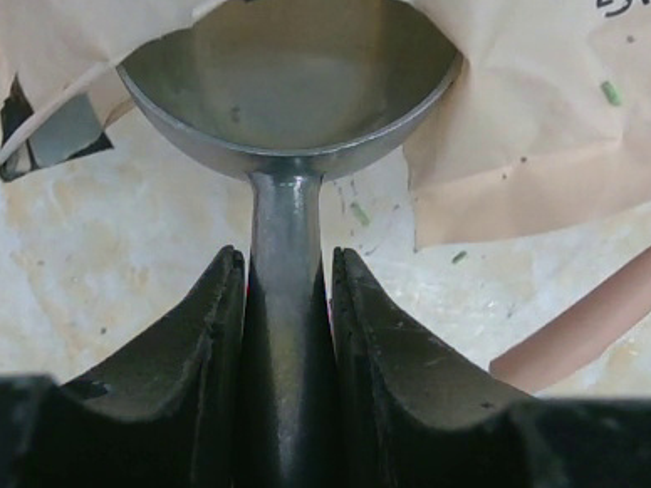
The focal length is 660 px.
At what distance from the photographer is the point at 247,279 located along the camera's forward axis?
0.433ft

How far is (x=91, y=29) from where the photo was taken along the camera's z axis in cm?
12.3

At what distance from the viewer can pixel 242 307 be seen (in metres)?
0.125

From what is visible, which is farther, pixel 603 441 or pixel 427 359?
pixel 427 359

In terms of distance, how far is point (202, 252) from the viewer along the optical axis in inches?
10.12

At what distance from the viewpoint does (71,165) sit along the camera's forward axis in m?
0.248

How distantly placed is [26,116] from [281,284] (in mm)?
78

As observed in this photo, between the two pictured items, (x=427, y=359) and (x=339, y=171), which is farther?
(x=339, y=171)

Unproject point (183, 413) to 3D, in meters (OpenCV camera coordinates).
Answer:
(-0.014, 0.017, 0.067)

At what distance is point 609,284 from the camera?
0.483 ft

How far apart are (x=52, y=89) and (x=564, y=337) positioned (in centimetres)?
12.5

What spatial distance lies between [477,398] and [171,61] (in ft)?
0.371

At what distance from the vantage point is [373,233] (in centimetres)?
25.0

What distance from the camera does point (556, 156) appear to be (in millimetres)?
144

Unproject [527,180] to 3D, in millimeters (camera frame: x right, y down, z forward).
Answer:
(44, -14, 147)

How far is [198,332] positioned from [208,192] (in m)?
0.156

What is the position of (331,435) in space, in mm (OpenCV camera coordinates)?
(1, 33, 116)

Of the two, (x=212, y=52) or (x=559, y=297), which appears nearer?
(x=212, y=52)

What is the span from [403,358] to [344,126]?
0.079 meters

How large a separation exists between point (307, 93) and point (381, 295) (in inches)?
2.58

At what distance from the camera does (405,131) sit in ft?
0.452

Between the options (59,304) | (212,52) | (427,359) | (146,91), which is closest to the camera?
(427,359)

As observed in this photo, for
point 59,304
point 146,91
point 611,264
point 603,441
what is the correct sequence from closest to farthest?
point 603,441 < point 146,91 < point 611,264 < point 59,304
